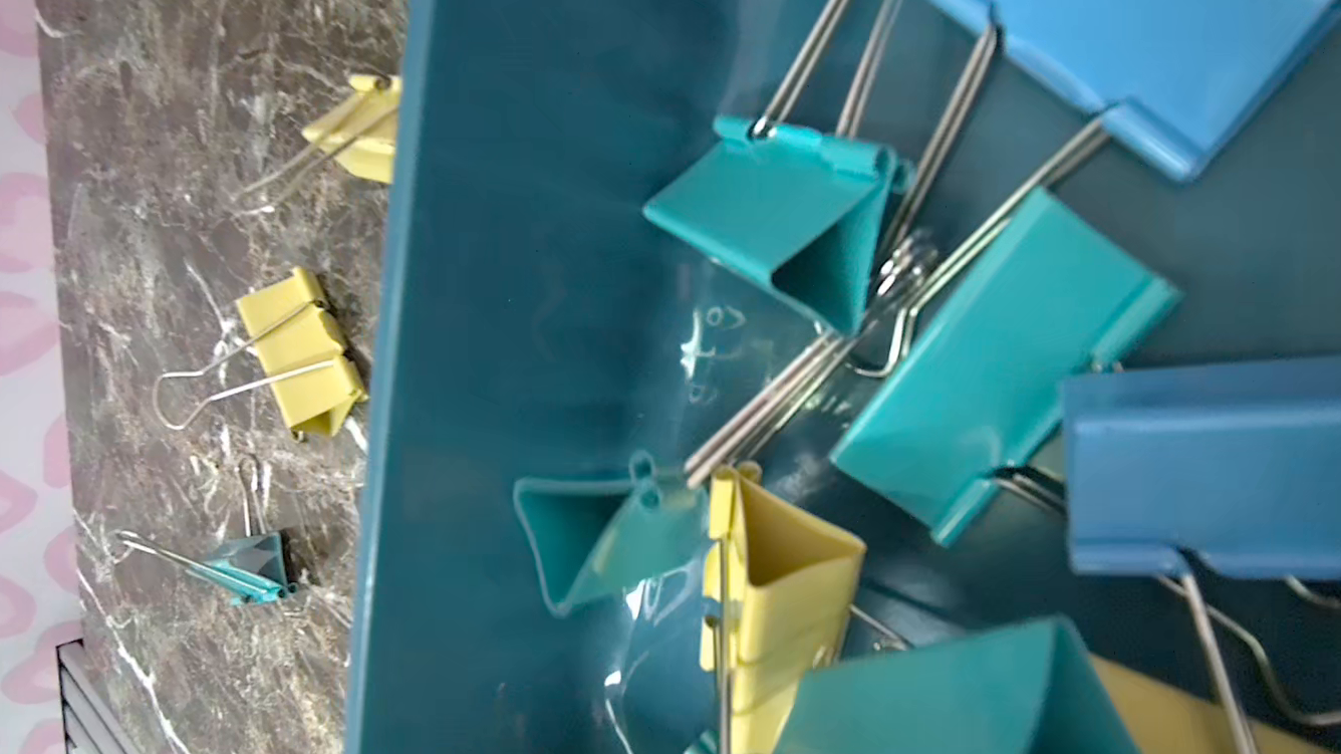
Test: the yellow clip seen at (319, 395) width greater than 0.05 meters?
Answer: no
The teal binder clip seen at (647, 515) or the yellow clip seen at (319, 395), farther from camera?
Answer: yellow clip
